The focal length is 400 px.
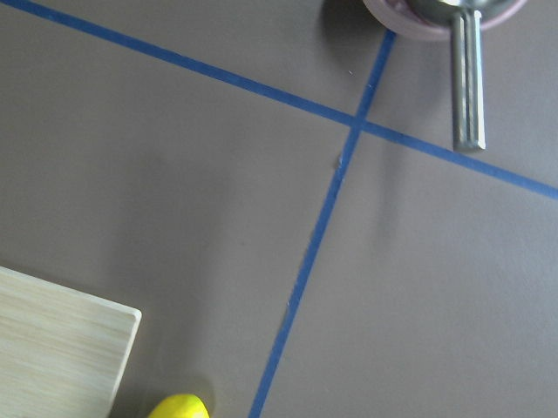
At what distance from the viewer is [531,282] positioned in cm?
38.7

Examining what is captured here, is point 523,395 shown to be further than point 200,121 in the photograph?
Yes

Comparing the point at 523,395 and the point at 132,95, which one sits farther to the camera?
the point at 523,395

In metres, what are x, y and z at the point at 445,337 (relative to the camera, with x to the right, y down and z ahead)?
(0.157, 0.124, 0.384)

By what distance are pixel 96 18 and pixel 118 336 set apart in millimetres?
285

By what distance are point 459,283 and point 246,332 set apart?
0.206m

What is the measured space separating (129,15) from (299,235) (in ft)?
0.822

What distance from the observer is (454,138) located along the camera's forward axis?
26.5 cm

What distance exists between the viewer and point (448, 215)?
14.99 inches

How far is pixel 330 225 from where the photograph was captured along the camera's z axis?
0.375m

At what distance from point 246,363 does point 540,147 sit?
0.345 m

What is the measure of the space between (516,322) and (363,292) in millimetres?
154

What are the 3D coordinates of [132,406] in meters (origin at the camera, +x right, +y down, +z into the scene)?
(-0.136, 0.183, 0.369)

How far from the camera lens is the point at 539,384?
39.1 cm

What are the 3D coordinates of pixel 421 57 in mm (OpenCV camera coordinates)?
(131, -140, 375)

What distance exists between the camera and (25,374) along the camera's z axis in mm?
355

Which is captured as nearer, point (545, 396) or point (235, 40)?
point (235, 40)

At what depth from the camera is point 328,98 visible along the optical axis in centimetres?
37.1

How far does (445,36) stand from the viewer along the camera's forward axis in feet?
1.059

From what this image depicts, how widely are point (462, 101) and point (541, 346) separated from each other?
0.903 feet

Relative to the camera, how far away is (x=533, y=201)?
385 millimetres
